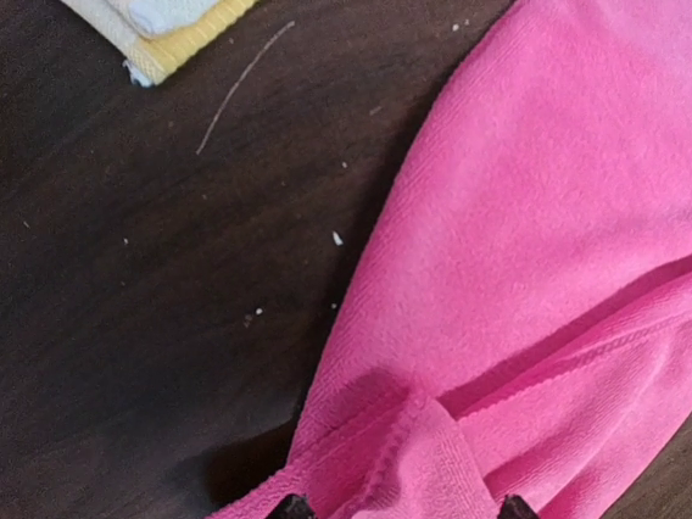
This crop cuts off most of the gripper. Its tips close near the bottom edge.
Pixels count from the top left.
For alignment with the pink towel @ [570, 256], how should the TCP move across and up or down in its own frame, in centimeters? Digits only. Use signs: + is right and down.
6.3, -4.4
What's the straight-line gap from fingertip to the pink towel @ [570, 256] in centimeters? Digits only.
10.8
